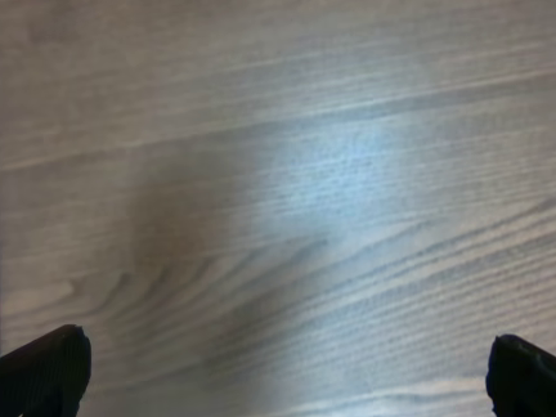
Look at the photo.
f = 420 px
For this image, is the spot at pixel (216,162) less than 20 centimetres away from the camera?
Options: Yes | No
No
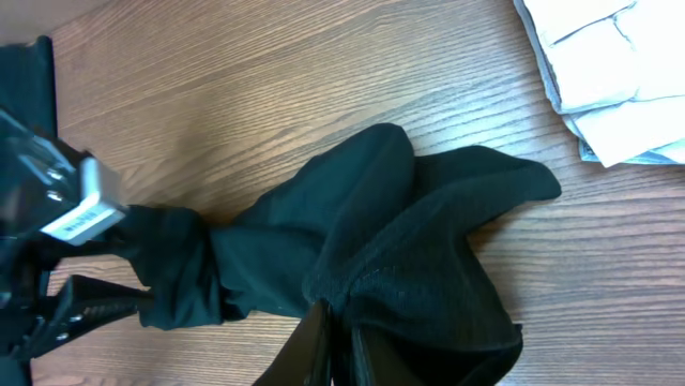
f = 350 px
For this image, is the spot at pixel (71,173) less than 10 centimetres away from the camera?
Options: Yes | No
No
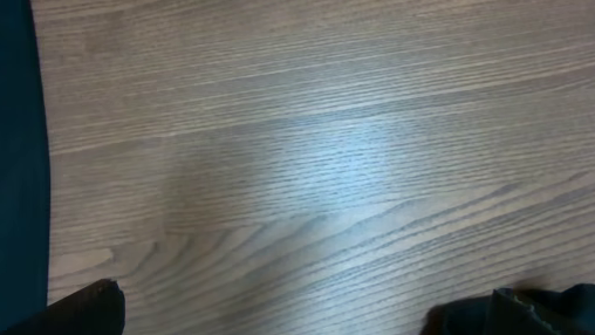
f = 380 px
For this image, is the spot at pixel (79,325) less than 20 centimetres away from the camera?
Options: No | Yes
Yes
